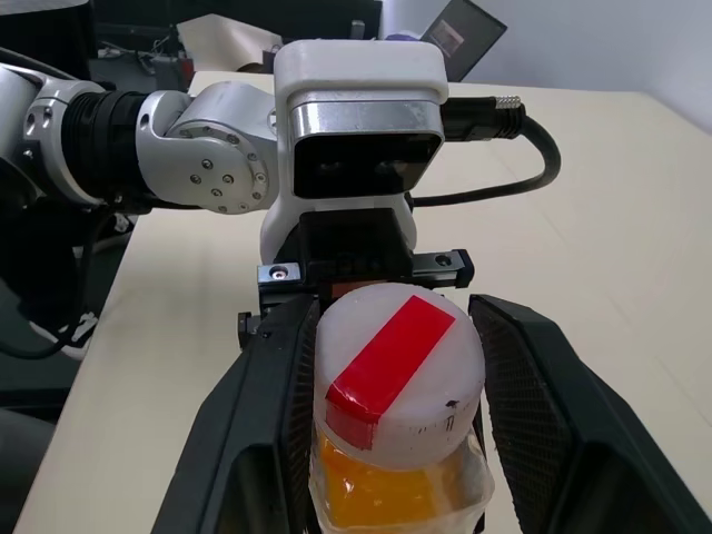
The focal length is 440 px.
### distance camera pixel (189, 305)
31.8 centimetres or so.

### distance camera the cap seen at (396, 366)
8.6 centimetres or so.

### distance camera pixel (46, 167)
22.8 centimetres or so.

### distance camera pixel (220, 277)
34.1 centimetres or so.

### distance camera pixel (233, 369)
7.2 centimetres or so.

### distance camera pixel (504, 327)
8.4 centimetres or so.

